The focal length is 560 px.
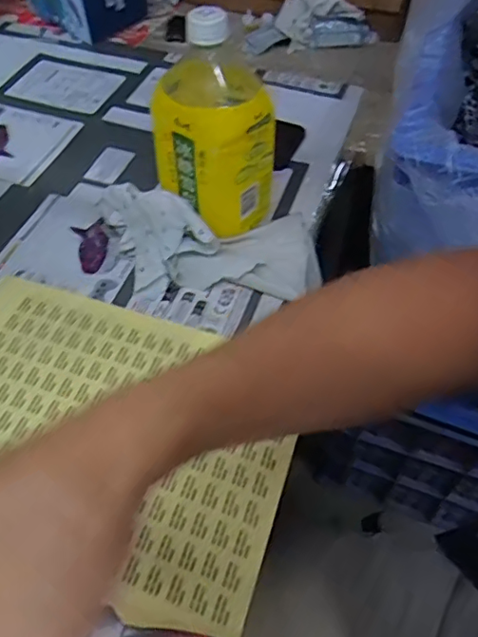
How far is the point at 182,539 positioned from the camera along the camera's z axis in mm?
384

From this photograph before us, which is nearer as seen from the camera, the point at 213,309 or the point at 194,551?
the point at 194,551

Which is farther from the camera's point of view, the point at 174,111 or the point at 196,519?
the point at 174,111

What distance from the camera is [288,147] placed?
0.60 metres

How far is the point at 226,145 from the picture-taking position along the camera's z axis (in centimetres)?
43.8

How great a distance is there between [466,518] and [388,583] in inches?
24.70

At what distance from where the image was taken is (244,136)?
43.9 cm

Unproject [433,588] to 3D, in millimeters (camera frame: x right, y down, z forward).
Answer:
(164, 226, 508)

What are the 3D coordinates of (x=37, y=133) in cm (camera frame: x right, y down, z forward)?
(-23.9, -21.9, 64.0)

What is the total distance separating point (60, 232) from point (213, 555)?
33.5 centimetres

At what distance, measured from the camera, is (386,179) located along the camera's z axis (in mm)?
529

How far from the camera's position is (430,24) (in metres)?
0.59

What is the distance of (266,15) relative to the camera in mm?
782

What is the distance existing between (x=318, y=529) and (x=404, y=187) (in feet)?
1.20

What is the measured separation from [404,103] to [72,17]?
496mm

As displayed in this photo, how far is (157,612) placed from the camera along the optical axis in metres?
0.36

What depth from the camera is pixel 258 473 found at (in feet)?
1.35

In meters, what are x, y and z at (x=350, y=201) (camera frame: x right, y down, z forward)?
(0.159, -0.168, 0.797)

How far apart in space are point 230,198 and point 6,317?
8.74 inches

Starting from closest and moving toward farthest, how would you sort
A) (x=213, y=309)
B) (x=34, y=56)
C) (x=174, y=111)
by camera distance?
1. (x=174, y=111)
2. (x=213, y=309)
3. (x=34, y=56)

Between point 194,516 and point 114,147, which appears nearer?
point 194,516

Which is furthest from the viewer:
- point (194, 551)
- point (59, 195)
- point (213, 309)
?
point (59, 195)

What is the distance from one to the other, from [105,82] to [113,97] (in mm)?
40
